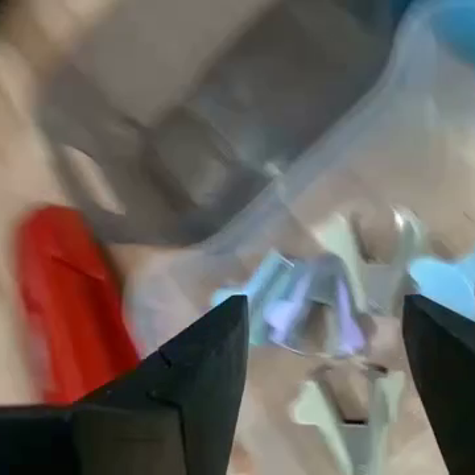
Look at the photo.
**Which way should I jog the tool to line it up with the removers at (350, 310), left or right? Format: JSON**
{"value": "right"}

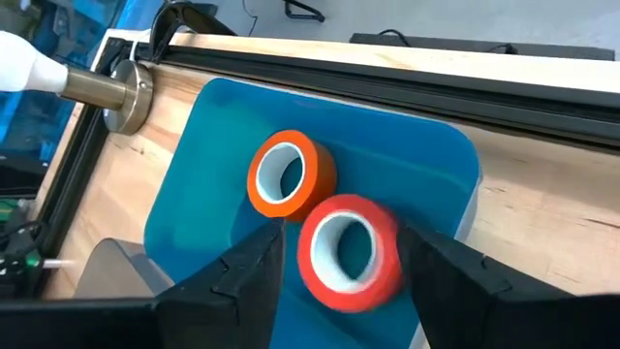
**Which way should I jog the tool to line it up with the orange roll at (289, 174), left or right? Format: JSON**
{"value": "left"}

